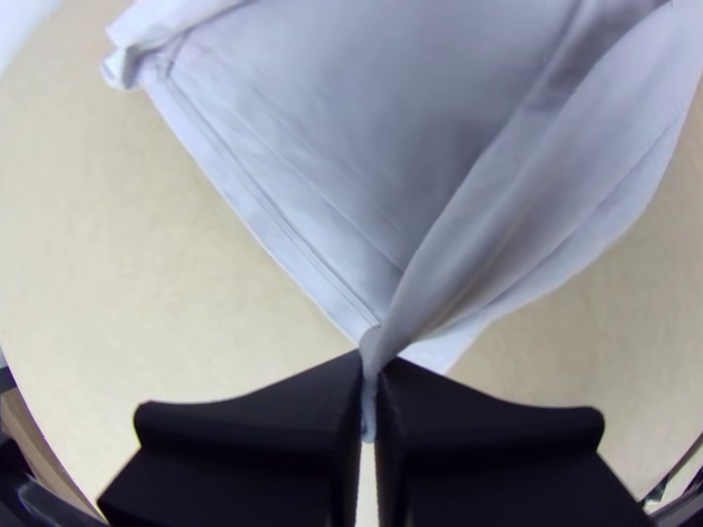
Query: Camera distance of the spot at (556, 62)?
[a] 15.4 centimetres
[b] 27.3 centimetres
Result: a
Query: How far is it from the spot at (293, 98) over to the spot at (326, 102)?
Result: 1.9 centimetres.
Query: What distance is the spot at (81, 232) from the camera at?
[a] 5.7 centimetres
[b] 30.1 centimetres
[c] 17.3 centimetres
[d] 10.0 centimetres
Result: c
